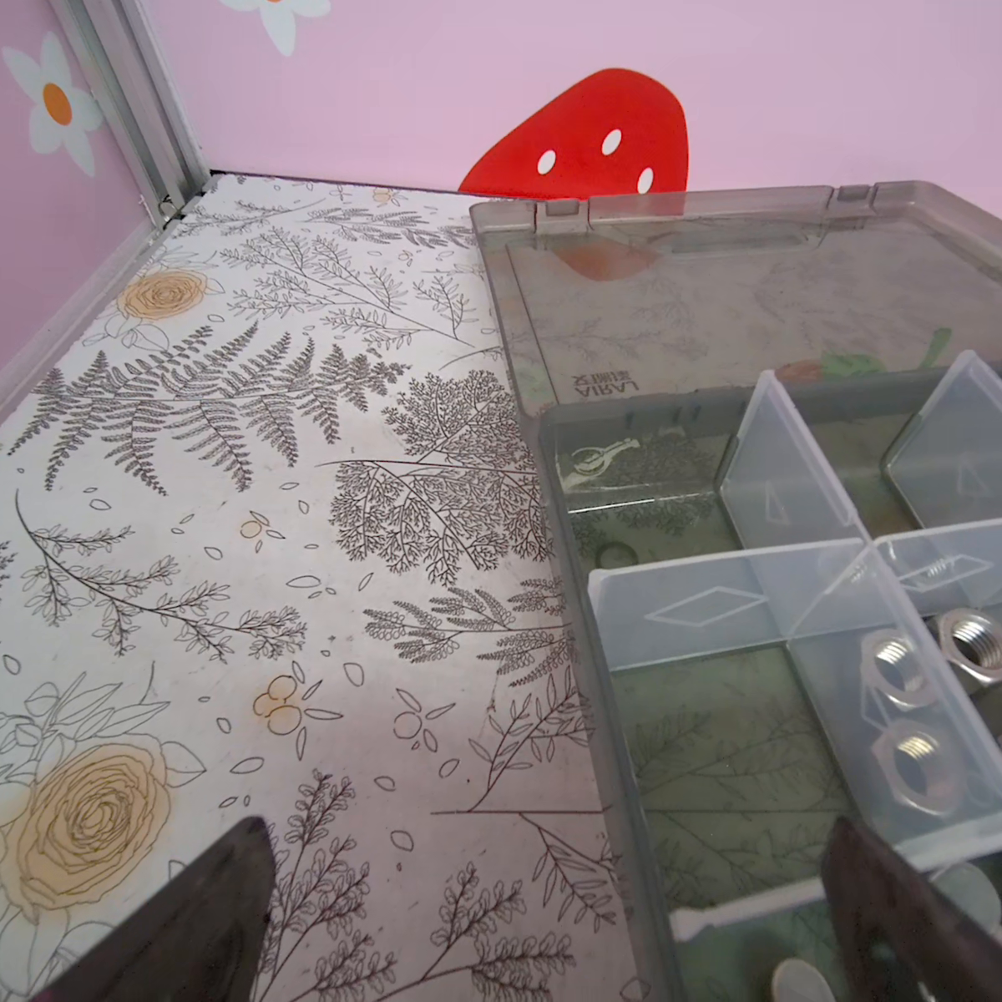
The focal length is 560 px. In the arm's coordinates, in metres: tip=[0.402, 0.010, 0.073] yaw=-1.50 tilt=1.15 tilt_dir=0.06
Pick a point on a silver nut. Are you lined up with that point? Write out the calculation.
Silver nut: pixel (974, 641)
Going straight down, the gripper lands at: (553, 893)
Error right in the image ≈ 0.130 m
Error up in the image ≈ 0.061 m
Image right, in the arm's axes = (cos(yaw), sin(yaw)) = (cos(-1.50), sin(-1.50)) = (0.071, -0.997)
Image up, in the arm's axes = (-sin(yaw), cos(yaw)) = (0.997, 0.071)
Move = error right × image right + error up × image up = 0.130 × (0.071, -0.997) + 0.061 × (0.997, 0.071) = (0.070, -0.125) m
New position = tip + move = (0.402, 0.010) + (0.070, -0.125) = (0.472, -0.115) m
Length of the move = √(0.070² + (-0.125)²) = 0.143 m
Lined up (within 0.02 m)? 0.143 ≥ 0.02, so no
